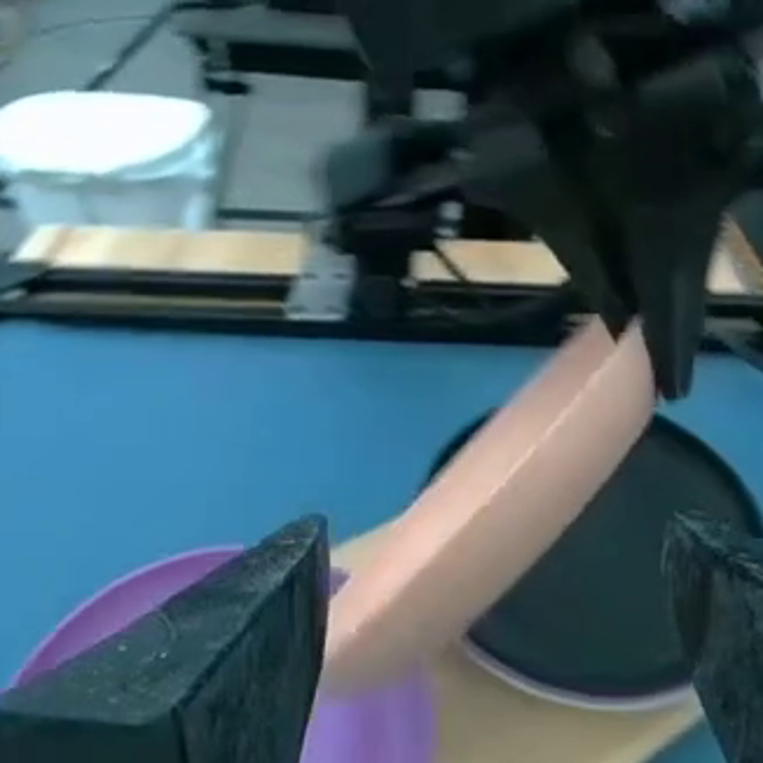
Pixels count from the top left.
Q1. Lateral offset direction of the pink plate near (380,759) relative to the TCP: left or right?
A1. Left

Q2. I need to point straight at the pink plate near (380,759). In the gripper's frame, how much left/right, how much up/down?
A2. Left: 3.6 cm / down: 20.3 cm

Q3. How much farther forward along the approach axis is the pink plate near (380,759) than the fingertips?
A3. 17.1 cm

